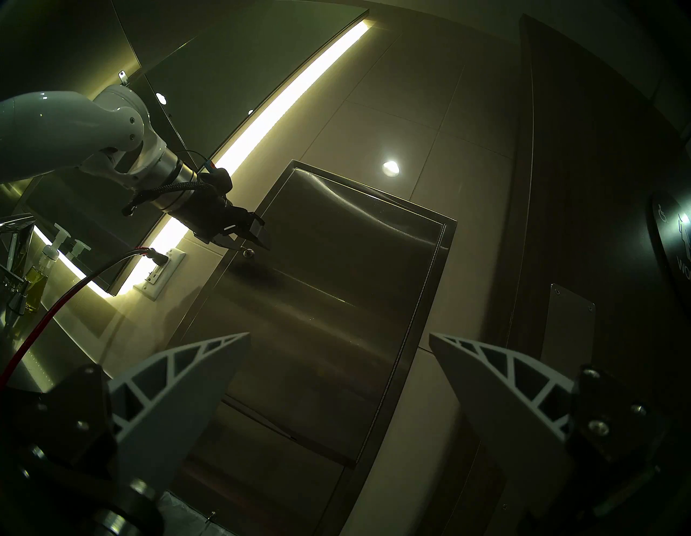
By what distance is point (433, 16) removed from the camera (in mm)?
1099

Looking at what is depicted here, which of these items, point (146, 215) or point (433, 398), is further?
point (146, 215)

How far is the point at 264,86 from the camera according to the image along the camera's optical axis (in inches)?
28.36

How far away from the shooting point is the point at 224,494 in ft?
1.254

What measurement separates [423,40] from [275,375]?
52.67 inches

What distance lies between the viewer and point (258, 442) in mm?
419

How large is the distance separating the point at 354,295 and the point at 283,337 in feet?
0.518

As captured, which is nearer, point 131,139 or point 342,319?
point 131,139

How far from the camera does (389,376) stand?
18.22 inches

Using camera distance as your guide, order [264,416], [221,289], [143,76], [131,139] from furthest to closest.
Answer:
[143,76] → [221,289] → [264,416] → [131,139]

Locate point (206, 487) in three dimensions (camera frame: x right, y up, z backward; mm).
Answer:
(-239, -392, -387)

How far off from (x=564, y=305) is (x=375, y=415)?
33.7 cm

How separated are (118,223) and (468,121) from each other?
0.984 meters

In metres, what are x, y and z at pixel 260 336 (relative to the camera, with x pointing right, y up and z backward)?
(-0.153, -0.133, -0.488)

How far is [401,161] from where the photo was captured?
67.0cm

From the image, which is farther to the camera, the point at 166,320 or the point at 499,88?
the point at 499,88

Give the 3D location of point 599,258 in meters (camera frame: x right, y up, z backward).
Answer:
(0.351, 0.010, -0.298)

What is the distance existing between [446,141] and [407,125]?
0.395 feet

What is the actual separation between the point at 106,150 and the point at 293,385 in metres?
0.442

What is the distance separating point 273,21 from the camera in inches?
37.28

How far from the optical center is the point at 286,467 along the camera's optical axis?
1.324 feet

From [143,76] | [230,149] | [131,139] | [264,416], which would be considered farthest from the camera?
[143,76]

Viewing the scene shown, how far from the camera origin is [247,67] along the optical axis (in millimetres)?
776
